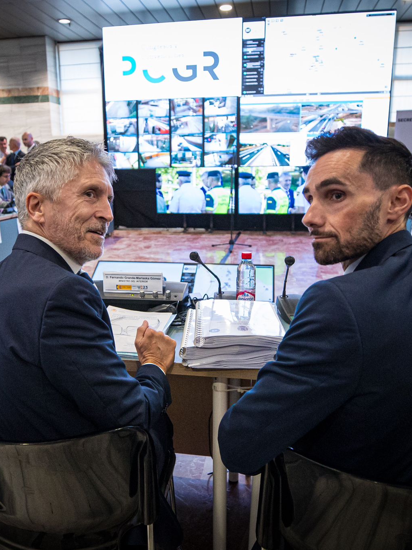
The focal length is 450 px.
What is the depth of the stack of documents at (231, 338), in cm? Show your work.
Edges: (183, 333), (285, 333)
Actual size across the view ≈ 28.9 cm
Size in pixels = 285 - 183 = 102 px
Distance from the camera = focal length · actual size / size in pixels = 450 · 28.9 / 102 = 127.5 cm
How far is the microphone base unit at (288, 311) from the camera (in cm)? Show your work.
Edges: (298, 294), (288, 324)
Actual size across the view ≈ 11.9 cm
Size in pixels = √((298 - 288)² + (324 - 294)²) = 32 px
Distance from the camera = focal length · actual size / size in pixels = 450 · 11.9 / 32 = 167.3 cm
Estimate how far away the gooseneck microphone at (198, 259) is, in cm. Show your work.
Edges: (192, 251), (221, 298)
Actual size across the view ≈ 21.1 cm
Size in pixels = √((221 - 192)² + (298 - 251)²) = 55 px
Distance from the camera = focal length · actual size / size in pixels = 450 · 21.1 / 55 = 172.6 cm
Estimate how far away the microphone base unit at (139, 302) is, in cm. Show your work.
Edges: (101, 296), (188, 297)
Actual size across the view ≈ 34.4 cm
Size in pixels = √((188 - 101)² + (297 - 296)²) = 87 px
Distance from the camera = focal length · actual size / size in pixels = 450 · 34.4 / 87 = 177.9 cm
